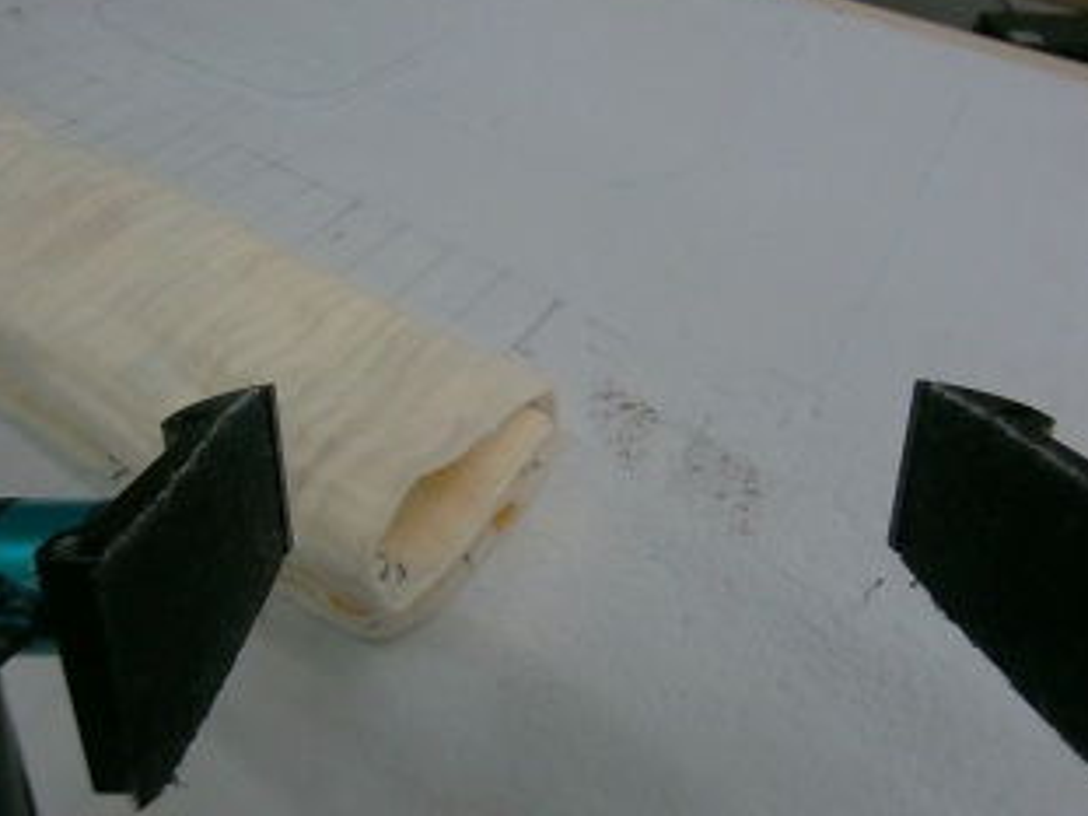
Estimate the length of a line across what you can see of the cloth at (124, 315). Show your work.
Real size ≈ 7.3 cm
Edges: (58, 444), (185, 198)
Size in the image = sqrt((185 - 58)^2 + (444 - 198)^2) = 277 px
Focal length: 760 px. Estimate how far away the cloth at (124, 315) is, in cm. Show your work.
Depth = focal length * real size / size in the image = 760 * 7.3 / 277 = 20.0 cm
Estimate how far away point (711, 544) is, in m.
0.171
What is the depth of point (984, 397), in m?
0.090
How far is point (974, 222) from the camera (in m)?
0.258
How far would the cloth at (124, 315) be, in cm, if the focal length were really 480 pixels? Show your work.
Depth = focal length * real size / size in the image = 480 * 7.3 / 277 = 12.6 cm
